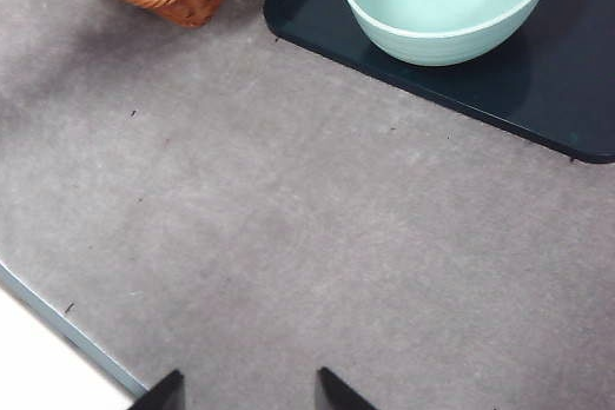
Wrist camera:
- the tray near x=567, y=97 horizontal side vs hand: right
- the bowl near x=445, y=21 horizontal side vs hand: right
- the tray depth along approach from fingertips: 22.3 cm
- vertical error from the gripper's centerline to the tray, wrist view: up by 4.8 cm
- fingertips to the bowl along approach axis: 28.2 cm
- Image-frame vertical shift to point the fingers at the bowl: up
